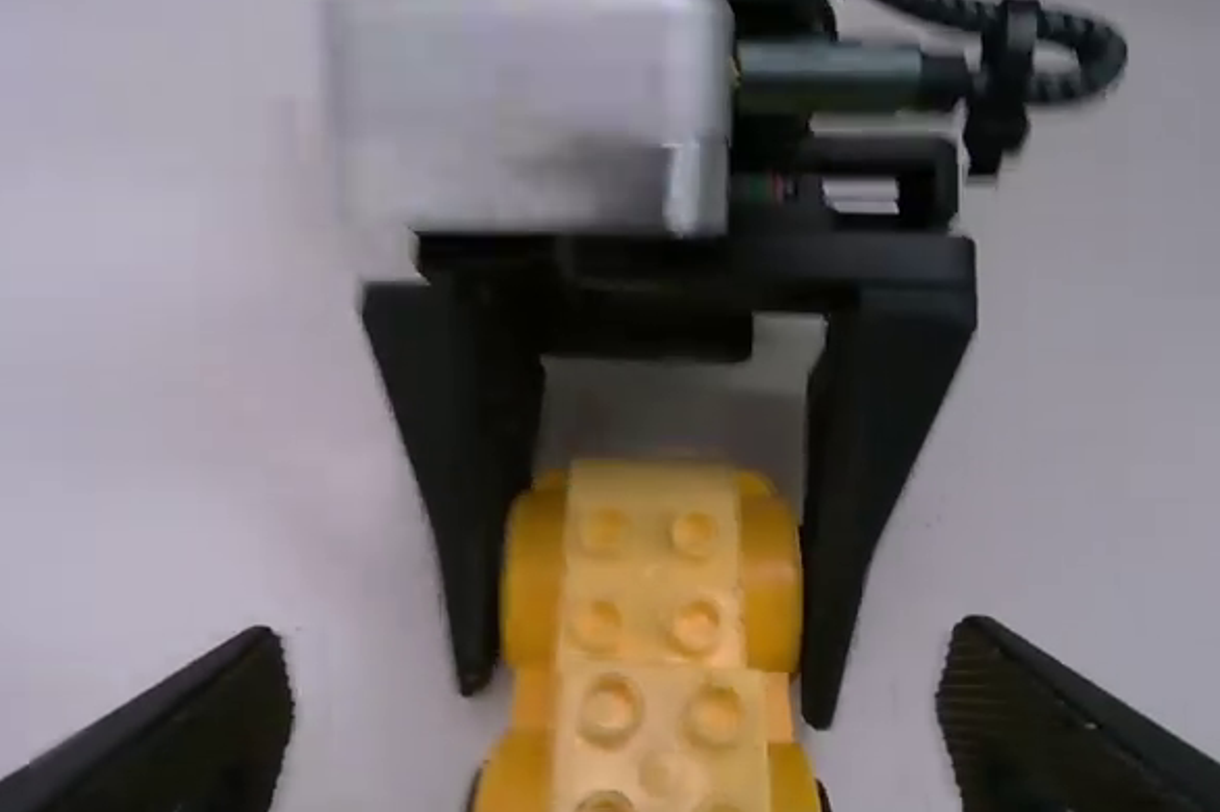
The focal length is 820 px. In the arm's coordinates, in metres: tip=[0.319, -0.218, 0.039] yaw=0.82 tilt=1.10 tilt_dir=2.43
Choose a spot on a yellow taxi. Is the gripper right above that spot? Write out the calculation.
Yellow taxi: at (658, 563)
Going straight down, the gripper lands at: (634, 738)
Offset right in the image ≈ 0.005 m
Offset up in the image ≈ 0.028 m
Image right, in the arm's axes = (cos(yaw), sin(yaw)) = (cos(0.82), sin(0.82)) = (0.682, 0.731)
Image up, in the arm's axes = (-sin(yaw), cos(yaw)) = (-0.731, 0.682)
Move = offset right × image right + offset up × image up = 0.005 × (0.682, 0.731) + 0.028 × (-0.731, 0.682) = (-0.017, 0.023) m
New position = tip + move = (0.319, -0.218) + (-0.017, 0.023) = (0.302, -0.195) m
Distance to move = √((-0.017)² + 0.023²) = 0.029 m
Lined up (within 0.02 m)? 0.029 ≥ 0.02, so no
